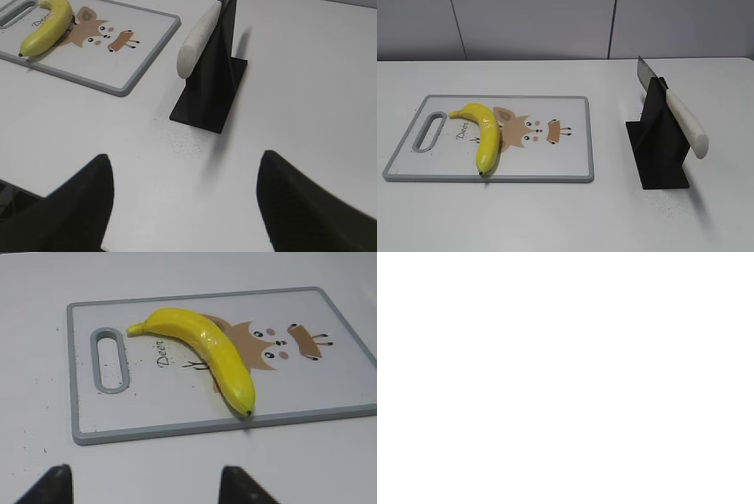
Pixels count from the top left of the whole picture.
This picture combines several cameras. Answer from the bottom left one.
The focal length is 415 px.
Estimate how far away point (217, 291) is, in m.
0.597
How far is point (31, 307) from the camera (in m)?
0.562
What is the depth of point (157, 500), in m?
0.381
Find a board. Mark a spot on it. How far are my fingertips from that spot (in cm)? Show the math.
Where the fingertips would meet: pixel (146, 498), depth ≈ 12.0 cm
Board: pixel (339, 378), depth ≈ 48.4 cm
Ahead = object depth - fingertip depth = 48.4 - 12.0 = 36.4 cm
Right of the fingertips ≈ 22.9 cm
Down from the fingertips ≈ -4.2 cm
Straight-line distance = sqrt(ahead^2 + right^2 + down^2) = sqrt(36.4^2 + 22.9^2 + (-4.2)^2) = 43.2 cm
